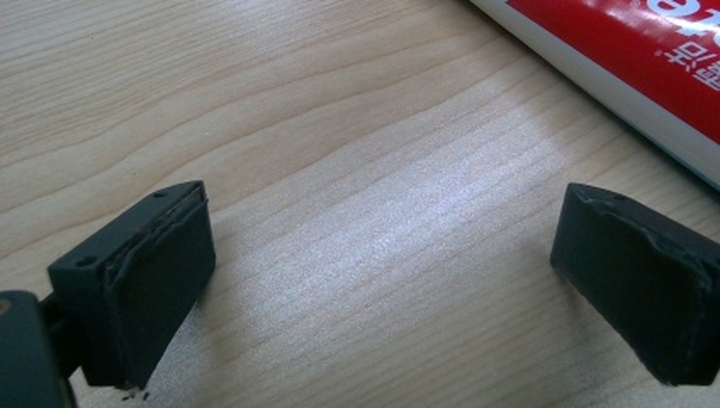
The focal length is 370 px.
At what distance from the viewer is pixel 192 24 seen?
13.2 cm

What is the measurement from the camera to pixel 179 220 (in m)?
0.075

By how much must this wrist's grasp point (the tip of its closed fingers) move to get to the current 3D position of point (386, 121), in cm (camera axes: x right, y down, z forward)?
(-0.1, -2.8, 0.6)

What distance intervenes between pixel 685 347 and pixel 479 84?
9.4cm

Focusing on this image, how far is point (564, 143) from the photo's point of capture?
0.383 feet

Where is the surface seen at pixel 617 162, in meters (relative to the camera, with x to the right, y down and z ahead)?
(0.081, -0.013, 0.115)

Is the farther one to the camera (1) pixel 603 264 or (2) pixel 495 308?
(2) pixel 495 308

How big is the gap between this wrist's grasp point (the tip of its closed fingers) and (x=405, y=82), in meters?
0.045

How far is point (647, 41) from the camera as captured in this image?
9.8 cm

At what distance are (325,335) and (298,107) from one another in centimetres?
7.0

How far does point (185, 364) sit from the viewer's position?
0.089 meters

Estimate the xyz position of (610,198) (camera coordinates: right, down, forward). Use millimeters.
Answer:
(50, -1, 73)

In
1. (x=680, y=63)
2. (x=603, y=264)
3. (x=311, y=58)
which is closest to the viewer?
(x=603, y=264)

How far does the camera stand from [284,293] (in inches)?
3.81

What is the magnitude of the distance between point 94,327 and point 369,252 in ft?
0.207

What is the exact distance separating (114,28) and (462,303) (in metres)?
0.149

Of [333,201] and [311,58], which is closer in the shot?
[333,201]

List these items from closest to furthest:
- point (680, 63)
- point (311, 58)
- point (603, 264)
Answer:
point (603, 264) < point (680, 63) < point (311, 58)

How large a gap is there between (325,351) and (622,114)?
4.43 inches

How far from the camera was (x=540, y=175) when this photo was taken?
0.112 m

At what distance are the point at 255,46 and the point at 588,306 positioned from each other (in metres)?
0.131

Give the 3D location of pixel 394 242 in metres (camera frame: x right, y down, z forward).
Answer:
(0.010, 0.011, 0.103)

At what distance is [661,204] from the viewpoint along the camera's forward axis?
10.9cm

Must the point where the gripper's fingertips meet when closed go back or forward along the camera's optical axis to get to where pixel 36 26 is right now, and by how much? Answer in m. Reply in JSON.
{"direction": "forward", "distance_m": 0.019}

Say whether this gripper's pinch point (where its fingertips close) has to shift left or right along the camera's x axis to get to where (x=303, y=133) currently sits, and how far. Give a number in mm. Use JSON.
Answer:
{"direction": "left", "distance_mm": 28}

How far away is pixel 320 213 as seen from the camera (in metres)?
0.106

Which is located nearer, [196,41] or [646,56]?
[646,56]
